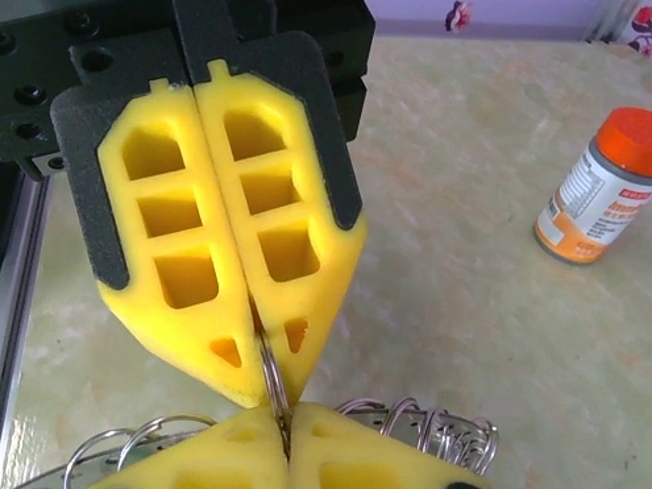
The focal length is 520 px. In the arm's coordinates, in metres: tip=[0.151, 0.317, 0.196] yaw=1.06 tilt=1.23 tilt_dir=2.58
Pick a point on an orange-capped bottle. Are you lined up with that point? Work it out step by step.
Orange-capped bottle: pixel (639, 146)
Going straight down, the gripper lands: below the picture
Gap right in the picture: about 0.234 m
Gap up in the picture: about 0.218 m
Picture right, in the arm's axes = (cos(yaw), sin(yaw)) = (cos(1.06), sin(1.06)) = (0.489, 0.872)
Picture up, in the arm's axes = (-sin(yaw), cos(yaw)) = (-0.872, 0.489)
Move = gap right * picture right + gap up * picture up = 0.234 * (0.489, 0.872) + 0.218 * (-0.872, 0.489) = (-0.076, 0.311) m
New position = tip + move = (0.151, 0.317) + (-0.076, 0.311) = (0.075, 0.628) m
Length of the move = sqrt((-0.076)^2 + 0.311^2) = 0.320 m
Lined up (within 0.02 m)? 0.320 >= 0.02, so no
